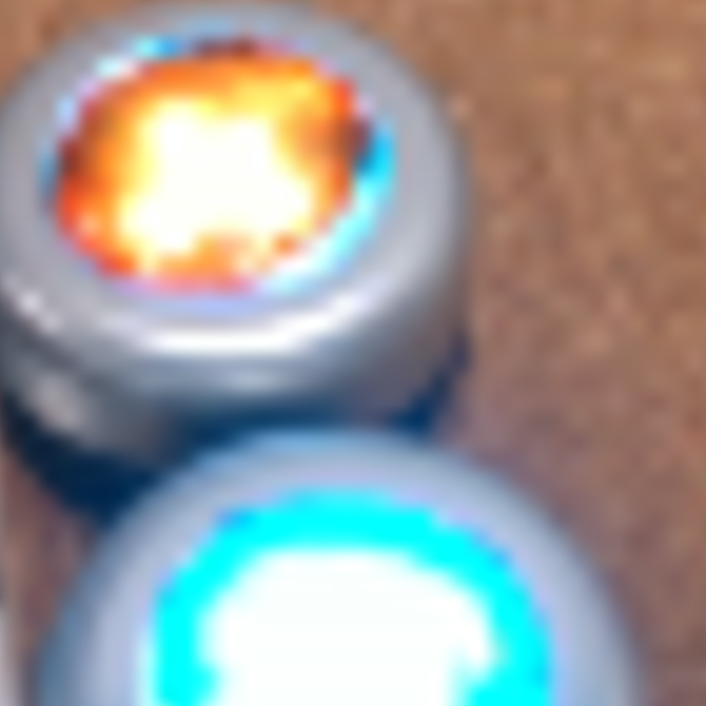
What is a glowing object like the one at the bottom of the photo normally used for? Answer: Giving off light
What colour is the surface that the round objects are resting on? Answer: Brown
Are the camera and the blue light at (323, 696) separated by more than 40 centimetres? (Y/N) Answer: N
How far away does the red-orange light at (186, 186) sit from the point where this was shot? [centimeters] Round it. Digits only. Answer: 26
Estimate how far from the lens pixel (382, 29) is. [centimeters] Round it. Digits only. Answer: 33
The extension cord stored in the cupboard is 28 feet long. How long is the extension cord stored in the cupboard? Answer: The extension cord is 28 feet long.
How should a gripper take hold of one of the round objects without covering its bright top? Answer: Grip it gently by the sides
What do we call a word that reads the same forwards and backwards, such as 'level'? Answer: A word that reads the same in both directions is called a palindrome.
